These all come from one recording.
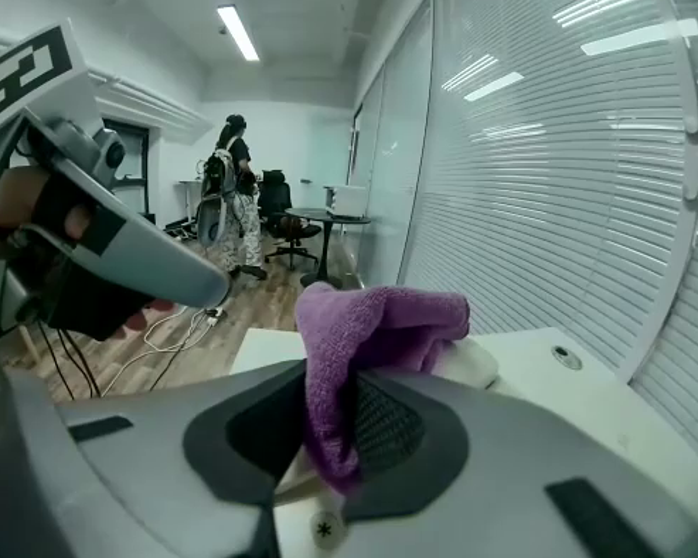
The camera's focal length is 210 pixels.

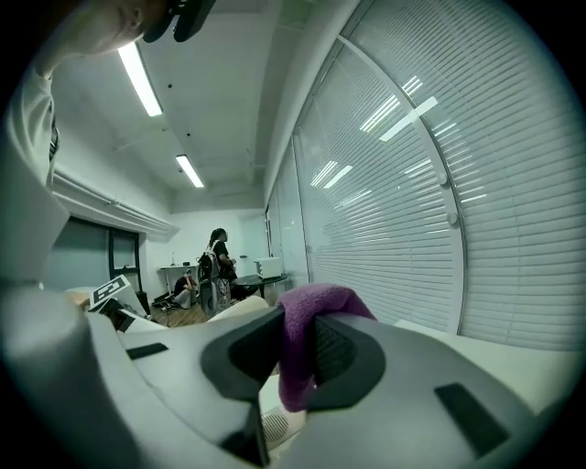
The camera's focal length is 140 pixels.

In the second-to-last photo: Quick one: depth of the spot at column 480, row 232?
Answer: around 2.2ft
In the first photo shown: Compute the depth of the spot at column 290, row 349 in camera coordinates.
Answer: around 0.8ft
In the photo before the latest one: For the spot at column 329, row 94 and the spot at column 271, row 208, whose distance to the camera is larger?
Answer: the spot at column 329, row 94
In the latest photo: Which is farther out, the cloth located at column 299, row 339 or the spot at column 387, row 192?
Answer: the spot at column 387, row 192
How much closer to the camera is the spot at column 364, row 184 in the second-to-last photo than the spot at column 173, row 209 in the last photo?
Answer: 3.6ft
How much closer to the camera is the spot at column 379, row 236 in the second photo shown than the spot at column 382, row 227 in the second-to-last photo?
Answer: 3.8ft
